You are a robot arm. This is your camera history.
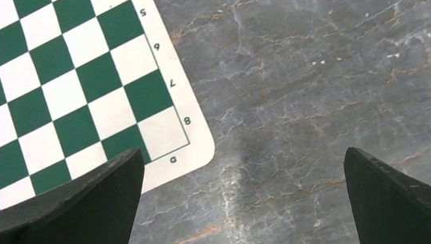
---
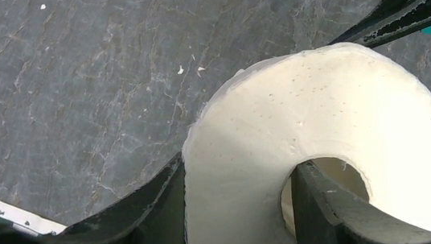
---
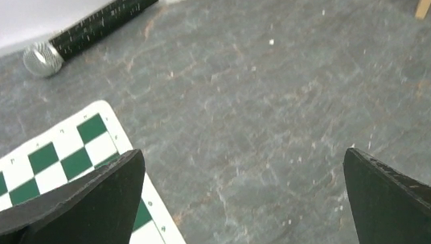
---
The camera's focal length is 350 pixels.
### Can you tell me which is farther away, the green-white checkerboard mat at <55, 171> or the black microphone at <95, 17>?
the black microphone

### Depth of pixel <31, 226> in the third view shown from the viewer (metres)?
0.076 m

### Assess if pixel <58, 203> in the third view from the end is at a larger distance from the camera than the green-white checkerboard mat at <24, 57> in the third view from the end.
no

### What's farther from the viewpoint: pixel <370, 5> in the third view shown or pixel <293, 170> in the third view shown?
pixel <370, 5> in the third view shown

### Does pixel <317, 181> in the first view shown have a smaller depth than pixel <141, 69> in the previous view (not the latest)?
yes

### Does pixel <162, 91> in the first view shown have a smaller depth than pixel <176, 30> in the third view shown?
yes

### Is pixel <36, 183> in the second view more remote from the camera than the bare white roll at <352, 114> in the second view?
yes

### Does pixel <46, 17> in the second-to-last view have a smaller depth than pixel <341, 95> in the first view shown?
no

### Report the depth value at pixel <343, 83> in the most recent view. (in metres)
0.464 m

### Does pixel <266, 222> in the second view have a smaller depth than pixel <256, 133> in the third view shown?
yes

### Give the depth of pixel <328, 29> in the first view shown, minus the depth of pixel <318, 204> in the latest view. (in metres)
-0.106 m

